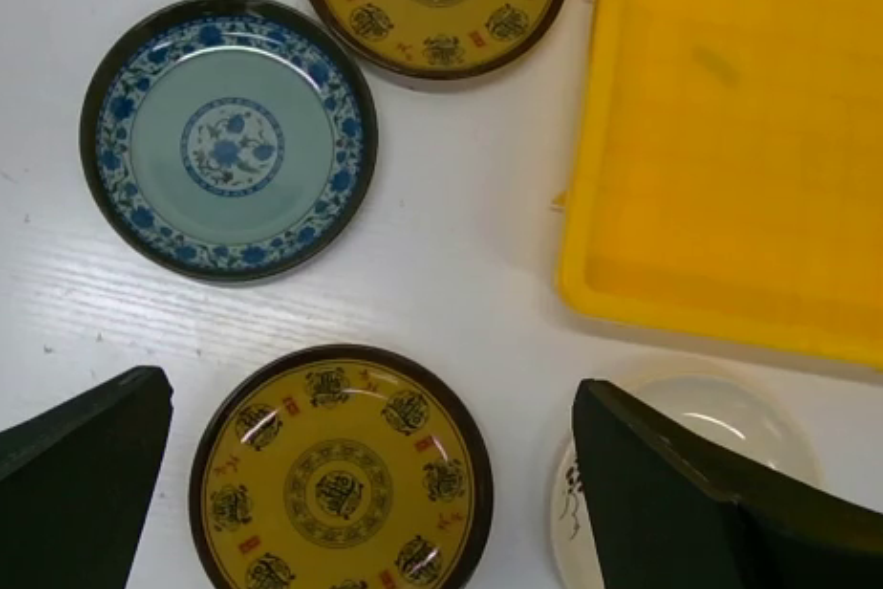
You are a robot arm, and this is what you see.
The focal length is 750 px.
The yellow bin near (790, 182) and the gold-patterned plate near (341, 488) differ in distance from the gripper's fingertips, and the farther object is the yellow bin.
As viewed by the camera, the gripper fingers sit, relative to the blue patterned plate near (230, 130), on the right.
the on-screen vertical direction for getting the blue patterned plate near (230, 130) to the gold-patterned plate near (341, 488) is down
